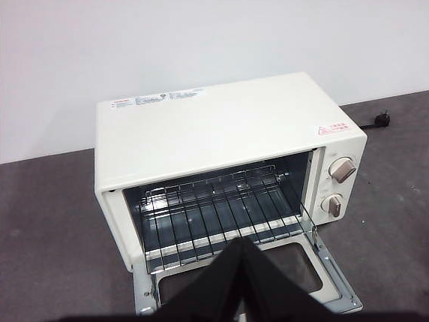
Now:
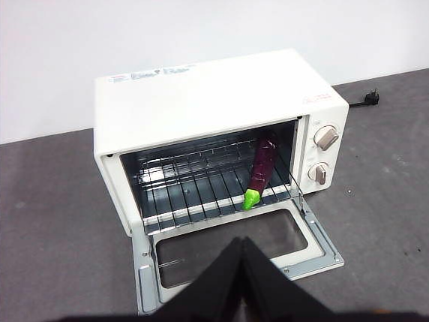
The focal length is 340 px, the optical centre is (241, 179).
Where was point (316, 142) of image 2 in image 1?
[331, 173]
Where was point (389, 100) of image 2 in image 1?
[400, 122]
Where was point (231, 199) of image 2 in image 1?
[239, 231]
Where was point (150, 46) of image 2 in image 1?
[155, 66]
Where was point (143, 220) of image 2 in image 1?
[145, 254]
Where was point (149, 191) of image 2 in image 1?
[152, 220]
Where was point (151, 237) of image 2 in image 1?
[153, 276]
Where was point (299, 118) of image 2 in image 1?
[314, 149]
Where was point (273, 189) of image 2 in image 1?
[283, 220]
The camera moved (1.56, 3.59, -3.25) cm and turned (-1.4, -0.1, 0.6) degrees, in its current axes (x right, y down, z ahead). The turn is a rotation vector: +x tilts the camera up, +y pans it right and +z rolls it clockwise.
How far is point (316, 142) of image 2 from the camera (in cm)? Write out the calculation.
In image 1: (331, 173)
Lens distortion: small
Corrected for the turn = (331, 173) rotated by (1.4, 0.1, -0.6) degrees = (332, 164)
Parallax in y = 164 - 142 = 22 px
Pixels from centre = 164 - 179 = -15 px
Depth = (focal length * move down - pixels from centre * move ahead) / parallax = (340 * 3.59 - (-15) * (-3.25)) / 22 = (1220.6 - 48.75) / 22 = 1171.85 / 22 = 53.3 cm
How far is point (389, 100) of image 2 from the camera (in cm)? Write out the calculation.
In image 1: (400, 122)
Lens distortion: small
Corrected for the turn = (400, 122) rotated by (1.4, 0.1, -0.6) degrees = (401, 112)
Parallax in x = 401 - 389 = 12 px
Pixels from centre = 401 - 241 = 160 px
Depth = (focal length * move right - pixels from centre * move ahead) / parallax = (340 * 1.56 - 160 * (-3.25)) / 12 = (530.4 - (-520)) / 12 = 1050.4 / 12 = 87.5 cm
